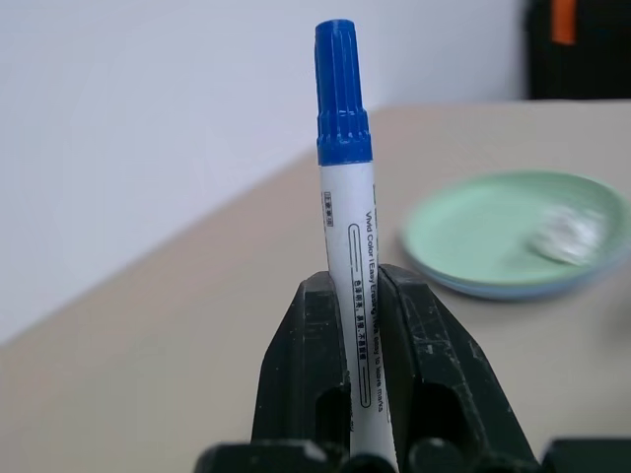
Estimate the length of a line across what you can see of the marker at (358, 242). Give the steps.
Real span ≈ 1.2 cm
Edge pixels: (326, 245), (377, 241)
Span in the image = √((377 − 326)² + (245 − 241)²) = 51 px
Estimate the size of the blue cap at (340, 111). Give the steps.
Real span ≈ 3.1 cm
Edge pixels: (332, 20), (345, 163)
Span in the image = √((345 − 332)² + (163 − 20)²) = 144 px
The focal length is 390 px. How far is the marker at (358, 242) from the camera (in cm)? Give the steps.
Distance from the camera = focal length × real span ÷ span in the image = 390 × 1.2 ÷ 51 = 9.2 cm
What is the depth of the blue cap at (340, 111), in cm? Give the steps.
Distance from the camera = focal length × real span ÷ span in the image = 390 × 3.1 ÷ 144 = 8.4 cm
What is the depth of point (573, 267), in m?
0.31
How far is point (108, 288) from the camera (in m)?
0.51
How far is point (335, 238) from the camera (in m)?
0.09
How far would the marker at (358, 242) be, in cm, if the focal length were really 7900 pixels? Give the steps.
Distance from the camera = focal length × real span ÷ span in the image = 7900 × 1.2 ÷ 51 = 185.9 cm
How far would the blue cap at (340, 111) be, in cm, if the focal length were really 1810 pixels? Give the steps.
Distance from the camera = focal length × real span ÷ span in the image = 1810 × 3.1 ÷ 144 = 39.0 cm
